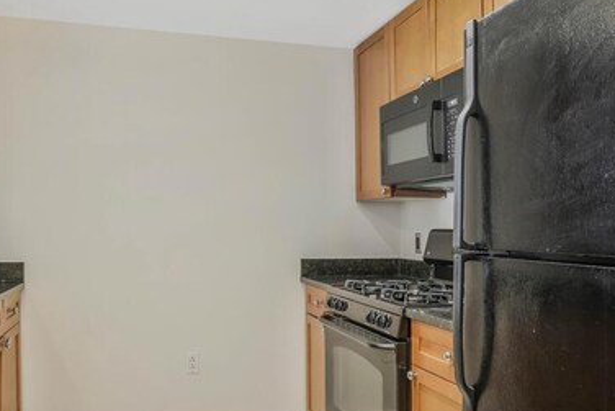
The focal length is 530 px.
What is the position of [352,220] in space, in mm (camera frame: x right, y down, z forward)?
(267, 95, 3281)

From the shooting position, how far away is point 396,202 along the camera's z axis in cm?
332

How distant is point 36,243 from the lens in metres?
2.71

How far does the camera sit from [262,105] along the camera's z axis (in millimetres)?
3151

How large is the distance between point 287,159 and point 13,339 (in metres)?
1.76

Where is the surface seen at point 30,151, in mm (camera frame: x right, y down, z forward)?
(-1464, -283, 2728)

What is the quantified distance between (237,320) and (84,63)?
65.1 inches

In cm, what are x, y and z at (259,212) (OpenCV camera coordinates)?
(-29, 4, 311)

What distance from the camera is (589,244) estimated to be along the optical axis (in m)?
0.96

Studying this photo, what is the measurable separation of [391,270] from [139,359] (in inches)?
61.9

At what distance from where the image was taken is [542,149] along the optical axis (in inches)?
42.6

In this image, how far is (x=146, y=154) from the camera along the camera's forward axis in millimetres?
2922

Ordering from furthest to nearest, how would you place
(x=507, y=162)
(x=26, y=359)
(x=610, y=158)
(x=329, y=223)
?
(x=329, y=223) > (x=26, y=359) > (x=507, y=162) > (x=610, y=158)

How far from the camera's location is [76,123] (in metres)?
2.81

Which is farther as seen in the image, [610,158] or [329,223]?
[329,223]

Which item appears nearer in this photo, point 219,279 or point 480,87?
point 480,87

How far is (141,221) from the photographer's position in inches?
114

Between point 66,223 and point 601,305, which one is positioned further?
point 66,223

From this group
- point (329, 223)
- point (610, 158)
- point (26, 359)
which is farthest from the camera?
point (329, 223)

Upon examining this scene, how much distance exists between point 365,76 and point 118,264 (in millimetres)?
1772

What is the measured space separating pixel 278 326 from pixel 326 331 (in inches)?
22.0

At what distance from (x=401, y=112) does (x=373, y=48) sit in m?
0.70

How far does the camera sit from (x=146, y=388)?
2847 mm
